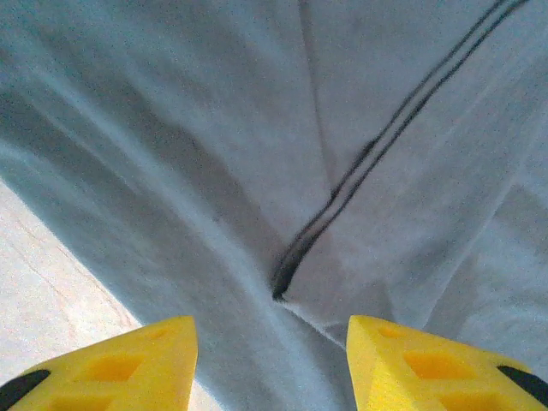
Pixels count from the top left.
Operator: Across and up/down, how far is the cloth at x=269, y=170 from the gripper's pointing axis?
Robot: 0.1 centimetres to the left / 2.5 centimetres up.
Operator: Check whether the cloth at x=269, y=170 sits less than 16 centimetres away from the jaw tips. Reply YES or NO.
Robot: YES.
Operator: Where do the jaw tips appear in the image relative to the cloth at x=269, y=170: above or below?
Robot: Below.
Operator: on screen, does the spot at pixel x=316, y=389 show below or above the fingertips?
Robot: Below.
